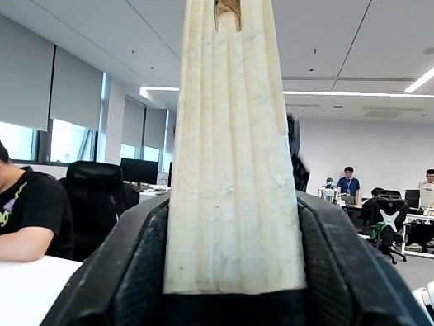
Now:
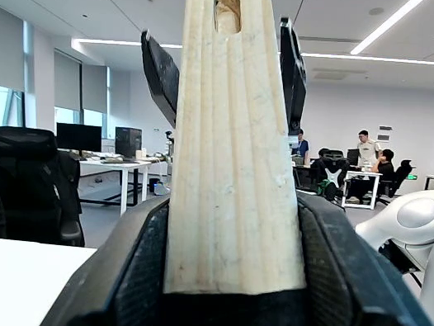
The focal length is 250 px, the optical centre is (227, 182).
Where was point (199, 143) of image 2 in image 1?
moved
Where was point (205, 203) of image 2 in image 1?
moved
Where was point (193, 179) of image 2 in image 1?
moved
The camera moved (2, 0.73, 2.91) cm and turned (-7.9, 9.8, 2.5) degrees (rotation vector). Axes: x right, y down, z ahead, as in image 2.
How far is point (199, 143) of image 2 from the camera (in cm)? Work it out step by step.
Same point in image 1: it moved, so can't triangulate
Depth ≈ 8.1 cm
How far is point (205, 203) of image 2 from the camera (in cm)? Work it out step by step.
Same point in image 1: it moved, so can't triangulate
Depth ≈ 7.4 cm
